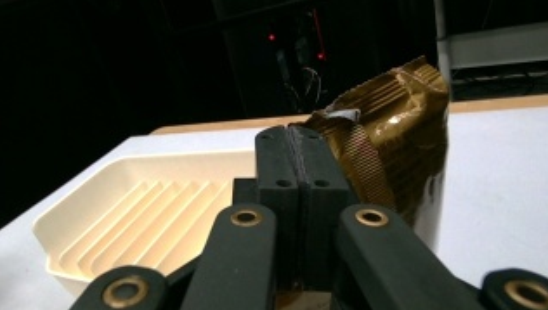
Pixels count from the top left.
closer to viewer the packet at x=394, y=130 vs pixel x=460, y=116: the packet at x=394, y=130
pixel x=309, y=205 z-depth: 8.2 cm
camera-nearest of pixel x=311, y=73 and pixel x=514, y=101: pixel x=514, y=101
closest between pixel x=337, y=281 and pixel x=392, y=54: pixel x=337, y=281
